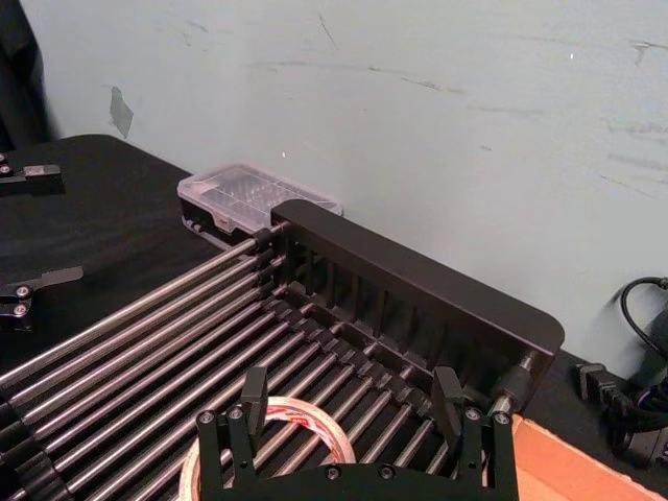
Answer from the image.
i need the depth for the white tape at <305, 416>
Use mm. 246
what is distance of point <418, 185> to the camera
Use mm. 350
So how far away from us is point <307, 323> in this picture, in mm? 323
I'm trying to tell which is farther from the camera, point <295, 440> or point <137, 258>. point <137, 258>
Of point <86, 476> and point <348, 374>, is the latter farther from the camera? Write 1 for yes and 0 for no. 1
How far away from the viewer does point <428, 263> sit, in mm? 273
